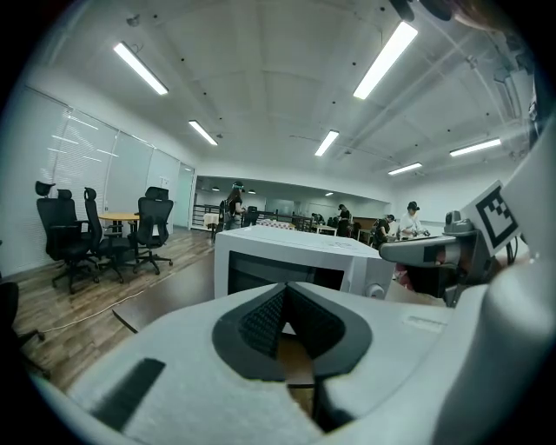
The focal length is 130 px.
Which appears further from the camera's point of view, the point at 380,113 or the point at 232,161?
the point at 232,161

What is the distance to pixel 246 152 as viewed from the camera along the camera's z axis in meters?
4.669

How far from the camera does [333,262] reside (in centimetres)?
27.1

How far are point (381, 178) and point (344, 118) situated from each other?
3.555 meters

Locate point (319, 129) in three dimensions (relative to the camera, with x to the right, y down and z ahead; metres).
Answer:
(1.102, -2.715, 3.383)

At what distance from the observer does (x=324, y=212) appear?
592.8cm

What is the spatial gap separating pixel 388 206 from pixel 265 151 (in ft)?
19.090

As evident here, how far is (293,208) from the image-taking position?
236.48 inches

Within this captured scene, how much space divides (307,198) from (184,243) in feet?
16.592

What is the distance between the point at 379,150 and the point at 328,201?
2991 millimetres

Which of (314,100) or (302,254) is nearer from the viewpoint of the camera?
(302,254)

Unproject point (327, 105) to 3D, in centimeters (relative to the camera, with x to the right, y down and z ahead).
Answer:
(108.9, -273.3, 244.8)

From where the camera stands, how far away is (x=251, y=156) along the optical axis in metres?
4.697

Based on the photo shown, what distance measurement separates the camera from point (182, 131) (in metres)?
3.126

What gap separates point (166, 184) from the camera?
313.2 cm

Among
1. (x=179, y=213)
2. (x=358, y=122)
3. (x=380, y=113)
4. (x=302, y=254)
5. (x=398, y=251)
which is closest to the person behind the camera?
(x=398, y=251)

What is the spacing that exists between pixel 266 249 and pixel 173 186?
482.0cm

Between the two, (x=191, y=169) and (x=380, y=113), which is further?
(x=191, y=169)

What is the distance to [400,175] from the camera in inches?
169.98

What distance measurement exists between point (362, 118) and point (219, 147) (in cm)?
499.7

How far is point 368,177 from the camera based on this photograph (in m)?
4.833

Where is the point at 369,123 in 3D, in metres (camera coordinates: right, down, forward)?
(2.246, -2.478, 2.552)

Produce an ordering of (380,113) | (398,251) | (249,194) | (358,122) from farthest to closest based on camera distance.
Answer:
(249,194) → (358,122) → (380,113) → (398,251)
